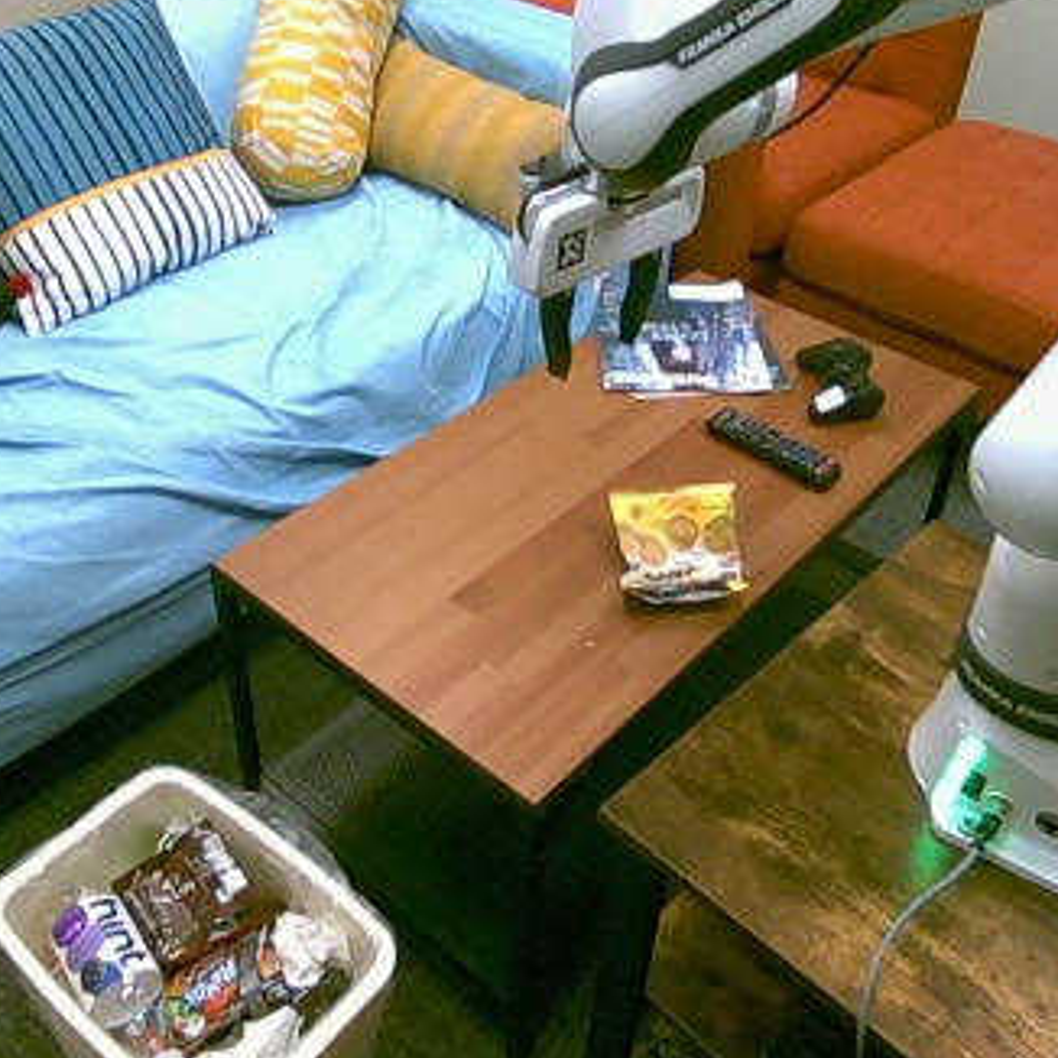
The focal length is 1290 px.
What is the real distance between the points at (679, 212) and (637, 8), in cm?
21.9
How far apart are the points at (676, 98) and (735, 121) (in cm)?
7.6
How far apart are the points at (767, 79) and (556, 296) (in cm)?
30.7
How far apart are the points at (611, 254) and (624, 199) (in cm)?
5.3
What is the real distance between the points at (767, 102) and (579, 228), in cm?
18.4
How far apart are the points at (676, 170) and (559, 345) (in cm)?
26.0
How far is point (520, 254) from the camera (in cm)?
100.9
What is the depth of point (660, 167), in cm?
85.3
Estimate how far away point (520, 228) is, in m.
0.99
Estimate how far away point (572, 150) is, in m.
1.00
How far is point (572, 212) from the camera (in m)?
1.00
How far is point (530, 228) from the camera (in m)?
0.99
